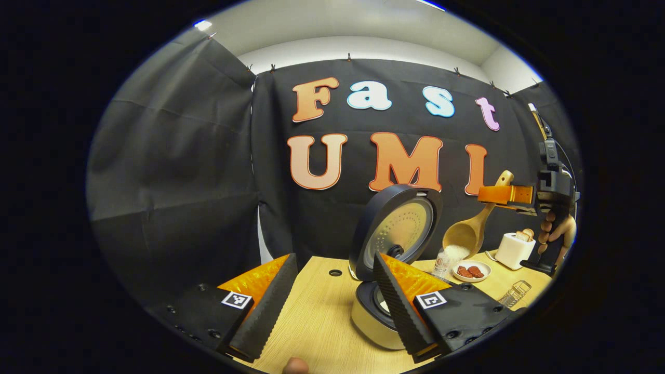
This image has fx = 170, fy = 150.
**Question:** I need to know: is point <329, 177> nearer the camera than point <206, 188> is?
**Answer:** no

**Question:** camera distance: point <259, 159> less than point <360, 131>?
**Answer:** no

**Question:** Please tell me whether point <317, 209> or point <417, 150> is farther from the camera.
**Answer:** Point <317, 209>, it's more distant.

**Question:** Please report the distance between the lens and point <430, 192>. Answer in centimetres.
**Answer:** The depth is 28.9 cm.

